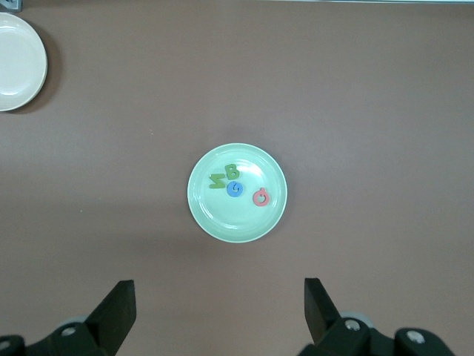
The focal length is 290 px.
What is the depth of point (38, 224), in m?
0.607
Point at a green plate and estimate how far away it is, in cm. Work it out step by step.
Pixel: (237, 222)
Opposite edges: (187, 193), (286, 193)
Size in pixels = 286 - 187 = 99 px
Real size ≈ 19.9 cm
Depth = focal length * real size / size in pixels = 290 * 19.9 / 99 = 58.3 cm
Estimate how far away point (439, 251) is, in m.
0.581
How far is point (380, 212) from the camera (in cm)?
58.4
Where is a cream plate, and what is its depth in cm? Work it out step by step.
Pixel: (19, 51)
Opposite edges: (24, 20), (24, 105)
Size in pixels = 105 - 20 = 85 px
Real size ≈ 17.1 cm
Depth = focal length * real size / size in pixels = 290 * 17.1 / 85 = 58.3 cm
